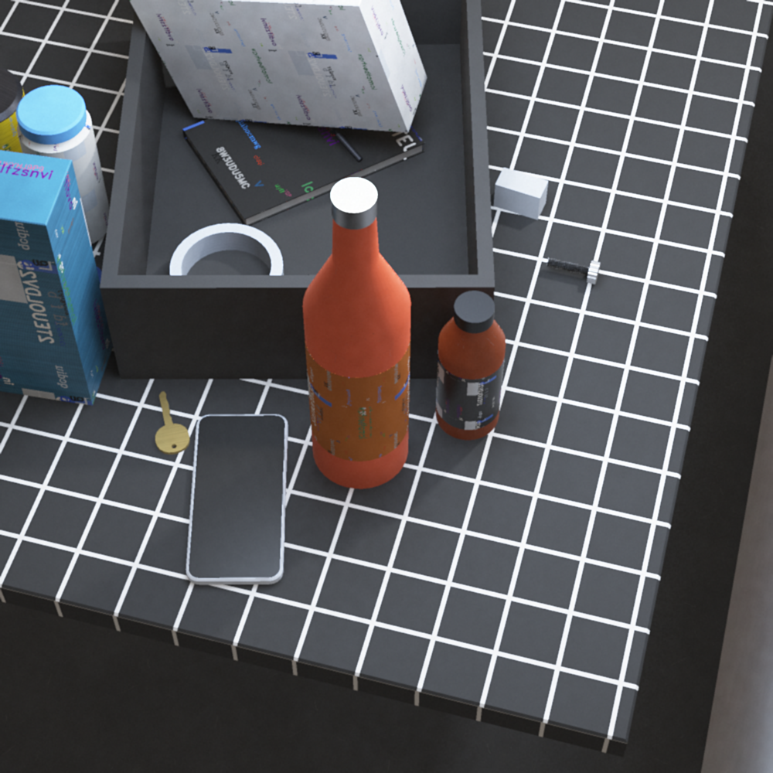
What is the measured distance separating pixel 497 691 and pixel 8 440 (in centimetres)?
44.0

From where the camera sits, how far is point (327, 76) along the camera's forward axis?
1.400 metres

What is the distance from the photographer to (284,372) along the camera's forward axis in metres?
1.353

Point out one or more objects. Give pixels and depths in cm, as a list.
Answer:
- bottle [357,349]: 114.9 cm
- book [288,161]: 147.8 cm

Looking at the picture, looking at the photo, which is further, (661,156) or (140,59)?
(661,156)

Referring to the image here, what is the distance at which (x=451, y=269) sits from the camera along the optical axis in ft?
4.666

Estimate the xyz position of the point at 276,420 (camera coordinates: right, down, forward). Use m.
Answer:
(-0.088, 0.027, 1.327)

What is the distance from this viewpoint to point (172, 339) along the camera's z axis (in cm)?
131.6

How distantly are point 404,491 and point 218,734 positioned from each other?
90.6 centimetres

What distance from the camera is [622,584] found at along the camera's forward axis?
4.103ft

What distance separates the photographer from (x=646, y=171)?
1.491m

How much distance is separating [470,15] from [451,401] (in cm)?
36.3

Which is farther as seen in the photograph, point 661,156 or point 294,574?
point 661,156

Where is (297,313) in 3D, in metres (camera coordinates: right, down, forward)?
(-0.069, -0.057, 1.288)

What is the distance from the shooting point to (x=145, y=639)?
7.138 ft

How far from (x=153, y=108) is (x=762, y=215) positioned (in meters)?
1.379

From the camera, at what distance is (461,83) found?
1538 mm
